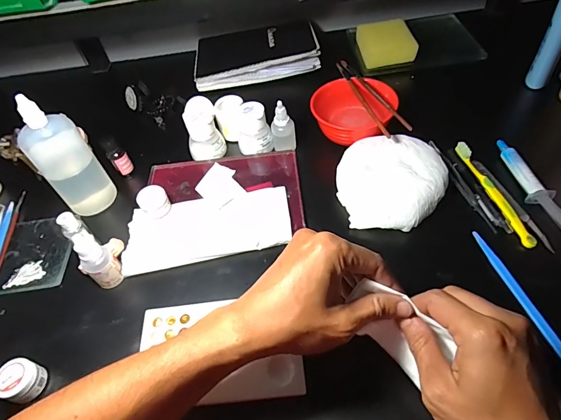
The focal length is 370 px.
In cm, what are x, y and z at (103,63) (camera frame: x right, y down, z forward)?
(-33.6, -27.8, 70.4)

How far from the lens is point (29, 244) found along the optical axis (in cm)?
45.6

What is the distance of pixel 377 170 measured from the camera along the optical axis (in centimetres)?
43.1

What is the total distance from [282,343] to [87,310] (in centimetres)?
25.2

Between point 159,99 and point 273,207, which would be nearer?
point 273,207

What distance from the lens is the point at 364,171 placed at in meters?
0.435

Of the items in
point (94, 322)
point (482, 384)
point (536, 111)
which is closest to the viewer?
point (482, 384)

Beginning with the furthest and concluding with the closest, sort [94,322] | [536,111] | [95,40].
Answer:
[95,40]
[536,111]
[94,322]

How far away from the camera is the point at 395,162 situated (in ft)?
1.417

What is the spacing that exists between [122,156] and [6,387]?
0.288m

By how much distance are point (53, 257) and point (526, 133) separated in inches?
27.02

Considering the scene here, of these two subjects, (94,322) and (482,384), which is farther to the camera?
(94,322)

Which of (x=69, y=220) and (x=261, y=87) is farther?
(x=261, y=87)

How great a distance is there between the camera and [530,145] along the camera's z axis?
574mm

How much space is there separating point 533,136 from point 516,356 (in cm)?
47.0

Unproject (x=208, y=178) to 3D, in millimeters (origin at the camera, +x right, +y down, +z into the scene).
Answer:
(-92, -40, 469)

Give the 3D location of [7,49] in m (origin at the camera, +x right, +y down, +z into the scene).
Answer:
(-0.430, -0.253, 0.584)

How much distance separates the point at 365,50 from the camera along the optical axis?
2.006 ft

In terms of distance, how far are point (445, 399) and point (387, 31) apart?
56.6 centimetres

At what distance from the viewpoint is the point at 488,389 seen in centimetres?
22.1

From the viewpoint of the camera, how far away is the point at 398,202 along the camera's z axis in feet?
1.327

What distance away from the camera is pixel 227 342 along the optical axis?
0.246 m

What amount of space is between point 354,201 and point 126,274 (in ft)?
0.882
